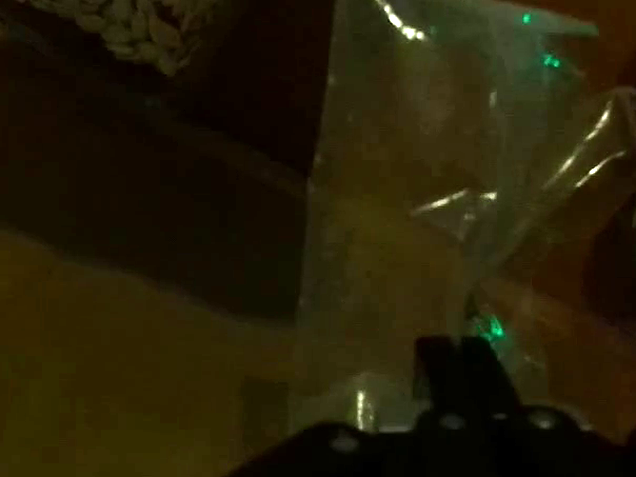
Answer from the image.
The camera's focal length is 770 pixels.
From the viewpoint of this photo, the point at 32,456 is 29.9 cm away.
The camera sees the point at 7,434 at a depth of 30.1 cm.
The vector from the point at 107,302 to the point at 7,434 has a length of 9.6 cm.
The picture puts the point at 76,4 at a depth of 51.1 cm.
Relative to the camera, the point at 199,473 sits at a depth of 33.0 cm.
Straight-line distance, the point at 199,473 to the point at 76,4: 32.8 cm.
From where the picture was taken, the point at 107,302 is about 38.3 cm away.
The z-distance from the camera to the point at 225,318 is 41.5 cm.
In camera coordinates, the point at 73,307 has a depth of 36.9 cm.
